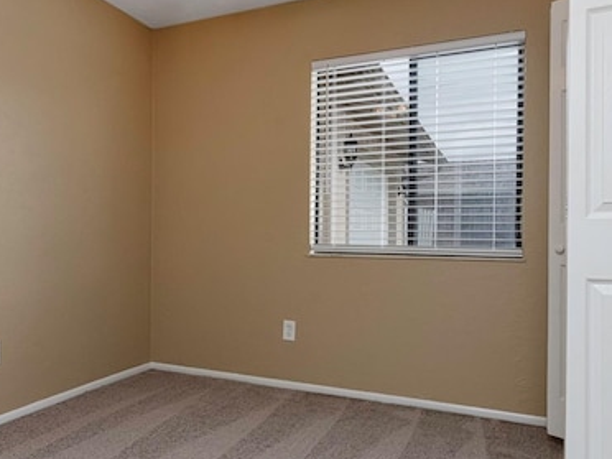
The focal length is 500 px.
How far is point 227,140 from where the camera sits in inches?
136

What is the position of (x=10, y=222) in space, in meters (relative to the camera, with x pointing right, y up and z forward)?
(-1.58, 0.04, 2.58)

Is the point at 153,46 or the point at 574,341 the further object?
the point at 153,46

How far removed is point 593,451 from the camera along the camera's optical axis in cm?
159

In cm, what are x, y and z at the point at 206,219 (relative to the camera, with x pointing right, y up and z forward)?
(-71, 7, 352)

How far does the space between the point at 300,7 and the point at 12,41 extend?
1.73 m

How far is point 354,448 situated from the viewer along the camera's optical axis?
93.5 inches

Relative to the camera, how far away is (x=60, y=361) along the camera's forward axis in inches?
113

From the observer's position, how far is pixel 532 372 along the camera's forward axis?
2.79m

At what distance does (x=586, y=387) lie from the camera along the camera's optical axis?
63.1 inches

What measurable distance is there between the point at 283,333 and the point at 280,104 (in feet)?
4.93

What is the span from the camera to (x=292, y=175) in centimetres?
330

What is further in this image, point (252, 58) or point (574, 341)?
point (252, 58)

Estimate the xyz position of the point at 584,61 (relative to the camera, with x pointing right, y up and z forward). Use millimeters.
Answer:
(843, 511, 1629)

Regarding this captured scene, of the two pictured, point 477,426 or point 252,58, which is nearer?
point 477,426

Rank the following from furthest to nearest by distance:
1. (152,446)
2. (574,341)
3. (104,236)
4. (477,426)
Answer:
(104,236)
(477,426)
(152,446)
(574,341)

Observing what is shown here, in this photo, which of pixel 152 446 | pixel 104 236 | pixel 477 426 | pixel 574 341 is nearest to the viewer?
pixel 574 341

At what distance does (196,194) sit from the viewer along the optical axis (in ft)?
11.7

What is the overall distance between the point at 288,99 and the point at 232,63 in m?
0.50

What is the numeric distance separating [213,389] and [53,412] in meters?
0.96

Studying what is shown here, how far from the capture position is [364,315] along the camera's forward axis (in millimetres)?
3131

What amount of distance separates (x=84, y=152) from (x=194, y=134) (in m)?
0.79

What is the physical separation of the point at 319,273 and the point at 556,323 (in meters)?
1.33
